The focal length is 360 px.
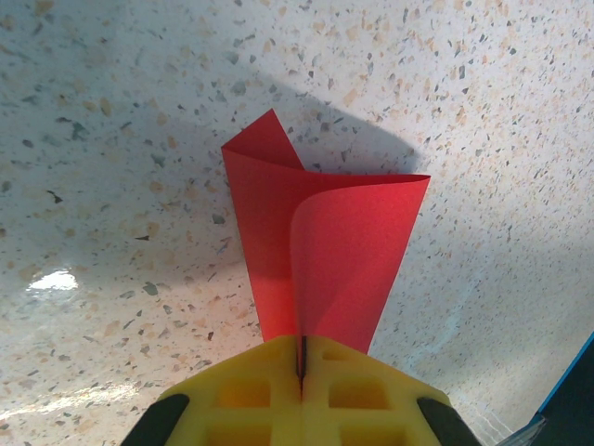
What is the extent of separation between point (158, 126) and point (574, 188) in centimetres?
25.1

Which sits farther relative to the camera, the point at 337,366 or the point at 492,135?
the point at 492,135

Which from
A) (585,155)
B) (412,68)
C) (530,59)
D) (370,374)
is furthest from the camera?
(585,155)

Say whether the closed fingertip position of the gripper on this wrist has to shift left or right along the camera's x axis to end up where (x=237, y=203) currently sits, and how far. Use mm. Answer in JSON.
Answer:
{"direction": "left", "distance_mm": 18}

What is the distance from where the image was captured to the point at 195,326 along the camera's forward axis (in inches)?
4.46

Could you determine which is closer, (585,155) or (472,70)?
(472,70)

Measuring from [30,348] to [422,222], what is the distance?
0.140 m

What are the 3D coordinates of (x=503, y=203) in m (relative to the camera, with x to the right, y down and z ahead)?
(0.106, -0.010, 0.185)

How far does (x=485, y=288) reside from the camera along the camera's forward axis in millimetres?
221

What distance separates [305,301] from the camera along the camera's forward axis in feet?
0.426

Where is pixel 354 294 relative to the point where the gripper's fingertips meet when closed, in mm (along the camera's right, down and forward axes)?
(21, -6, 49)

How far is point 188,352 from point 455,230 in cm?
12.9

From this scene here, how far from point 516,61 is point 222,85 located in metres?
0.121

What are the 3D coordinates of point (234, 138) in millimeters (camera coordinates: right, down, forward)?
(-16, -21, 93)

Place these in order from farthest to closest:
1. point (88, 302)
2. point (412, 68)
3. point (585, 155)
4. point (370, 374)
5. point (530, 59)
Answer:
point (585, 155) > point (530, 59) > point (412, 68) > point (88, 302) > point (370, 374)

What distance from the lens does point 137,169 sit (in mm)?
84

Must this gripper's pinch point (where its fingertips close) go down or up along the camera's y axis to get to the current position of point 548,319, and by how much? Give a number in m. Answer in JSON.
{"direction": "down", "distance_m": 0.055}

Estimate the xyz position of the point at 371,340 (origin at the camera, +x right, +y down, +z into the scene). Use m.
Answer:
(0.036, 0.057, 0.174)

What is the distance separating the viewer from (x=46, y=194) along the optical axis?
7.6cm

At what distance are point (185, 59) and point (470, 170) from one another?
0.126 meters

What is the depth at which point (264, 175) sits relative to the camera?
0.099 m

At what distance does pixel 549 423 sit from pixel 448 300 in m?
0.574

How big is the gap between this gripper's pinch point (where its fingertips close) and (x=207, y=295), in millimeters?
36

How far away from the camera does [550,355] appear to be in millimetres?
403

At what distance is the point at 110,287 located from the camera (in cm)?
9.3

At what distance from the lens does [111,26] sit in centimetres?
6.9
